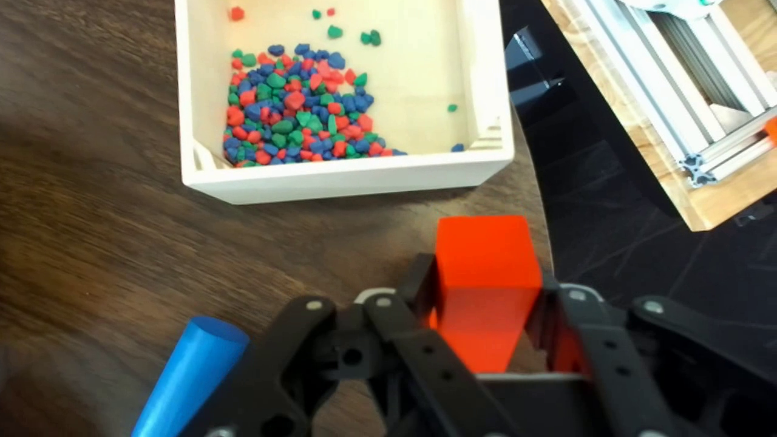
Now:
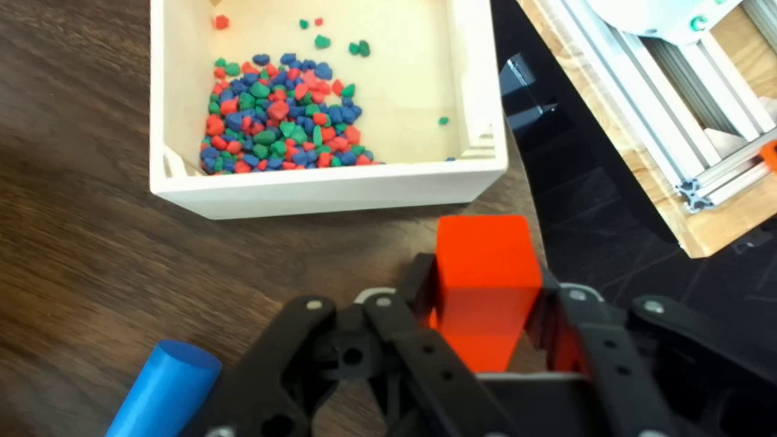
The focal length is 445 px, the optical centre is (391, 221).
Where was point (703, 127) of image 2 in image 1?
[708, 103]
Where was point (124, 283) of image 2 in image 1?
[155, 264]
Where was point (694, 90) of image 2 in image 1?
[701, 65]
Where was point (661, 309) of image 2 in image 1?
on the gripper
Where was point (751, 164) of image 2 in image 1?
[756, 139]
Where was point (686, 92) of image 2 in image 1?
[693, 67]
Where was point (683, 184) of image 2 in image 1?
[687, 160]
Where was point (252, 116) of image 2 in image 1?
[270, 107]
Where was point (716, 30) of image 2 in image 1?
[725, 4]
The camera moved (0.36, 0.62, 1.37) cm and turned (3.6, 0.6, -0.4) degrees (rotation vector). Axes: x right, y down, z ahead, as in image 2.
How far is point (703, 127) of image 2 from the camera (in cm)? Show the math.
Same point in image 1: (708, 103)
Lens distortion: small
Without the rotation = (708, 103) rotated by (-3.6, -0.6, 0.4) degrees = (697, 135)
Disparity in y = 135 - 127 = 8 px, too small to triangulate
Depth by eye ≈ 49.7 cm
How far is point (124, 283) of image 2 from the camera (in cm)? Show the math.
Same point in image 1: (155, 264)
Lens distortion: small
Without the rotation = (155, 264) rotated by (-3.6, -0.6, 0.4) degrees = (147, 291)
Disparity in x = 147 - 124 = 23 px
Pixels from centre = 147 - 391 = -244 px
Depth = (focal length × move right - pixels from centre × move ahead) / disparity = (445 × 0.36 - (-244) × 1.37) / 23 = (160.2 - (-334.28)) / 23 = 494.48 / 23 = 21.5 cm
